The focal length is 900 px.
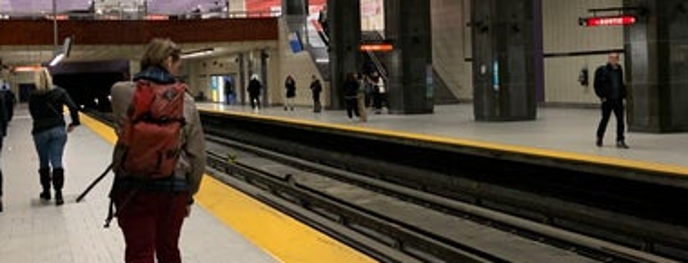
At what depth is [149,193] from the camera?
4.17m

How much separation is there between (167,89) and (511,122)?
17.5 meters

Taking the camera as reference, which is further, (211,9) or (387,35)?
(211,9)

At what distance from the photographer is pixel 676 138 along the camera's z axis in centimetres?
1449

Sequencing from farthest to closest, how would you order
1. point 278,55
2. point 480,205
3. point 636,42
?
point 278,55
point 636,42
point 480,205

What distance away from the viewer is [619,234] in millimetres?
9775

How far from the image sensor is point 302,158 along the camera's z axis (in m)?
21.6

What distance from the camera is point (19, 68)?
5879 centimetres

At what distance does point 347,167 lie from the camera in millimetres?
18314

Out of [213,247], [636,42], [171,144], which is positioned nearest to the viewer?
[171,144]

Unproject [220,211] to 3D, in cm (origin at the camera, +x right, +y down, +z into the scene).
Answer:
(-116, 75, 862)

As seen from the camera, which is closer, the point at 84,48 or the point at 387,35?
the point at 387,35

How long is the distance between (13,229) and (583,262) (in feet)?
17.1

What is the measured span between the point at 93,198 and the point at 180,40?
31.9 metres

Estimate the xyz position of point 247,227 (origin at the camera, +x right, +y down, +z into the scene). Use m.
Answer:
(-0.80, 0.80, 7.63)

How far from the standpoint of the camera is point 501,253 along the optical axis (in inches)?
362

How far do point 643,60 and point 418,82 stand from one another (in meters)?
11.4

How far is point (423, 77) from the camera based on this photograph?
88.1 ft

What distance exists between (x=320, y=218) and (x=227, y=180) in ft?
16.0

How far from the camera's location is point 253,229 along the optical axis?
7.52 meters

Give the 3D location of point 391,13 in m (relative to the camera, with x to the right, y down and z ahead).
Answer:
(1.45, -3.62, 27.52)

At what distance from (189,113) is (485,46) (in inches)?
708

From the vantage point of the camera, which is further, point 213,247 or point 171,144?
point 213,247
